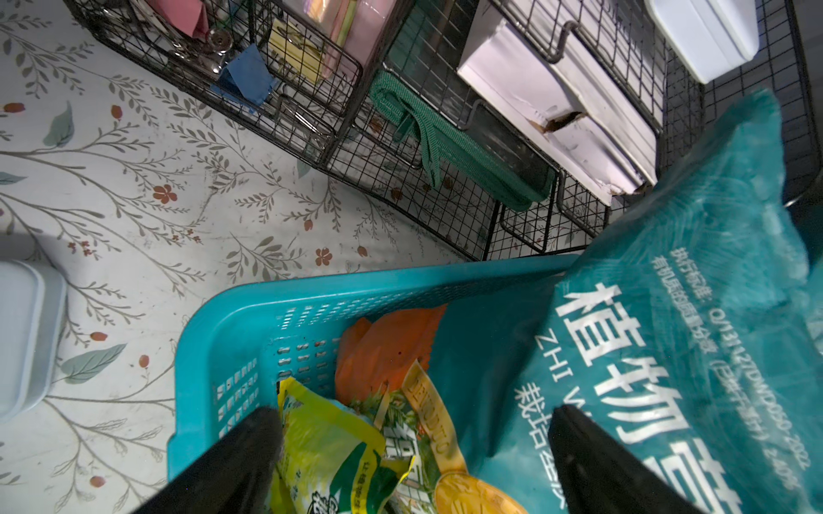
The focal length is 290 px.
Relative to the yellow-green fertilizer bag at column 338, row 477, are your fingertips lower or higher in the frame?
higher
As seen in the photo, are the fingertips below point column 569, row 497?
no
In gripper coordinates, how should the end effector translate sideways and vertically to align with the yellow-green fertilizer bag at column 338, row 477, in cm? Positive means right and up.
(-4.1, -8.8)
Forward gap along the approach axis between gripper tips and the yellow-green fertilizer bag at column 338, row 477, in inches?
1.1
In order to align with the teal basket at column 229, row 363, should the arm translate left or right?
left
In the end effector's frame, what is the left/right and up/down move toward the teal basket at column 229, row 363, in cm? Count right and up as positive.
(-10.7, -4.1)
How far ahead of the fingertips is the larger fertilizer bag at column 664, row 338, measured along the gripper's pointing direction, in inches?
1.0
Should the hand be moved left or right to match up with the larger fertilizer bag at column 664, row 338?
right
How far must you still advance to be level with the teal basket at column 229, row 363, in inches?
2.5
